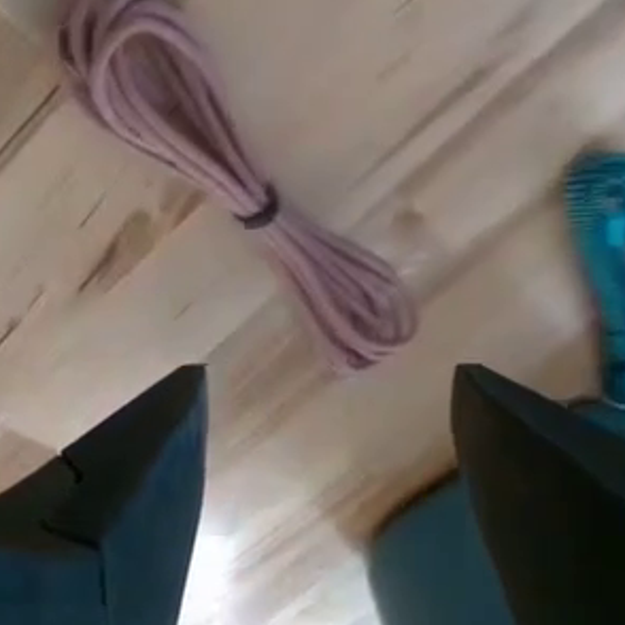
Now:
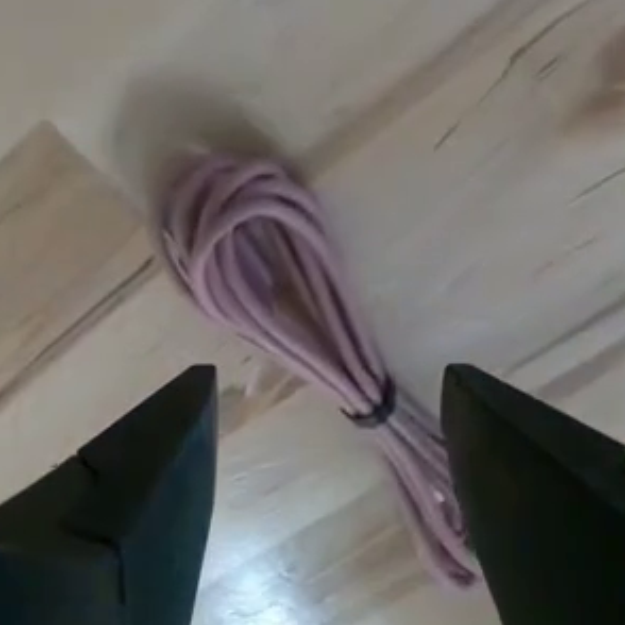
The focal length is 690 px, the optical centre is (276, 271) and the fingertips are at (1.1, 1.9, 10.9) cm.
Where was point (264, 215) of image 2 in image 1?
[146, 31]
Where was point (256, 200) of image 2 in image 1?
[136, 19]
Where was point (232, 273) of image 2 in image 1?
[130, 88]
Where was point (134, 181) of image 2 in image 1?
[28, 14]
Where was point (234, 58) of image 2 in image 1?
out of view
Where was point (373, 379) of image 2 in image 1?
[257, 181]
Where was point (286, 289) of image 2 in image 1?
[175, 106]
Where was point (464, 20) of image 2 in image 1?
out of view
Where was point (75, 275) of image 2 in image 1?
out of view
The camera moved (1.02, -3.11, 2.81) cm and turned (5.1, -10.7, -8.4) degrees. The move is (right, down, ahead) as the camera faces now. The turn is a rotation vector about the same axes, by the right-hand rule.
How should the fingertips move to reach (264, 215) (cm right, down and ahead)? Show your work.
Same point in image 1: (146, 31)
Lens distortion: small
Corrected for the turn = (146, 31) rotated by (-5.1, 10.7, 8.4) degrees = (308, 94)
Parallax in y = 94 - 215 = -121 px
Pixels from centre = 94 - 271 = -177 px
Depth = (focal length × move down - pixels from centre × move ahead) / parallax = (690 × (-3.11) - (-177) × 2.81) / (-121) = (-2145.9 - (-497.37)) / (-121) = -1648.53 / (-121) = 13.6 cm
Right of the camera = (x - centre x) × depth / focal length = (264 - 276) × 13.6 / 690 = -0.2 cm
Down from the camera = (y - centre y) × depth / focal length = (215 - 271) × 13.6 / 690 = -1.1 cm
Offset = (right, down, depth) - fingertips = (-0.2, -1.1, 13.6) - (1.1, 1.9, 10.9) = (-1.3, -3.0, 2.7) cm
Between the fingers? no
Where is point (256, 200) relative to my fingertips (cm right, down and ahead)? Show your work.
Same point in image 1: (136, 19)
Lens distortion: small
Corrected for the turn = (136, 19) rotated by (-5.1, 10.7, 8.4) degrees = (300, 82)
Parallax in y = 82 - 200 = -118 px
Pixels from centre = 82 - 271 = -189 px
Depth = (focal length × move down - pixels from centre × move ahead) / parallax = (690 × (-3.11) - (-189) × 2.81) / (-118) = (-2145.9 - (-531.09)) / (-118) = -1614.81 / (-118) = 13.7 cm
Right of the camera = (x - centre x) × depth / focal length = (256 - 276) × 13.7 / 690 = -0.4 cm
Down from the camera = (y - centre y) × depth / focal length = (200 - 271) × 13.7 / 690 = -1.4 cm
Offset = (right, down, depth) - fingertips = (-0.4, -1.4, 13.7) - (1.1, 1.9, 10.9) = (-1.5, -3.3, 2.8) cm
Between the fingers? no
